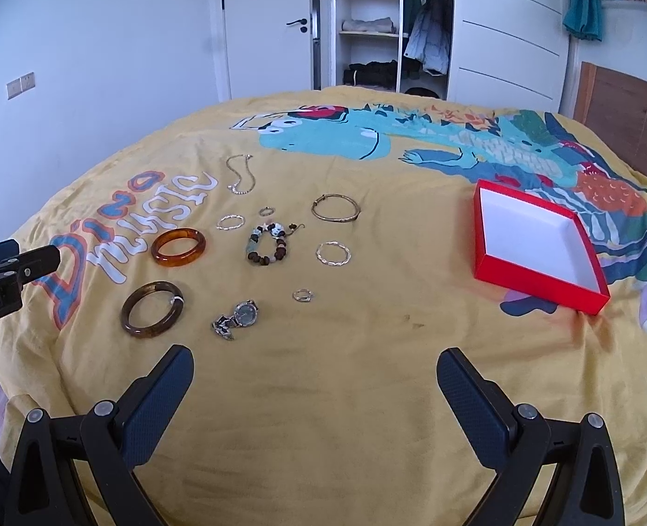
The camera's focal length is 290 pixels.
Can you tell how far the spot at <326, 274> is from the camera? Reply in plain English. Measured from the camera, the spot at <326, 274> is 12.3 inches away.
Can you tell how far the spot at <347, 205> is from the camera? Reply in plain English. Measured from the camera, the spot at <347, 205> is 16.5 inches away.
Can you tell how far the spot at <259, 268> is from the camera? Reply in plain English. Measured from the camera, the spot at <259, 268> is 12.6 inches away.
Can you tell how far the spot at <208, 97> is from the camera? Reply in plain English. Measured from the camera, the spot at <208, 97> is 79.2 inches away.
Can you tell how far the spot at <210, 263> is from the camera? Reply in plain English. Measured from the camera, the spot at <210, 263> is 12.8 inches away.
